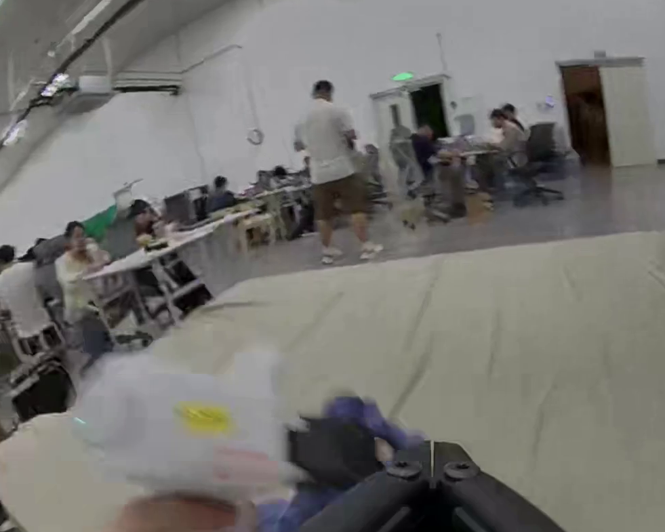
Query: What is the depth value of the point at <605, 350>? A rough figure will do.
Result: Approx. 0.6 m.
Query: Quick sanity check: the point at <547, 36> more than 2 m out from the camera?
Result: Yes.
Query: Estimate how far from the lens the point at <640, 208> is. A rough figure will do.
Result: Approx. 3.0 m.
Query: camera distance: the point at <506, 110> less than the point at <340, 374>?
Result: No.
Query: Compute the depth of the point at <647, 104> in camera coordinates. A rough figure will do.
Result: Approx. 4.9 m.
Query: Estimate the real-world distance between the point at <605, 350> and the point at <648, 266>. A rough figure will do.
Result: Approx. 0.5 m.
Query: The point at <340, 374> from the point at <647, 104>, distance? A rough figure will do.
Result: Approx. 7.6 m.
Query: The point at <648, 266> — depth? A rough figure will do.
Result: Approx. 0.9 m.
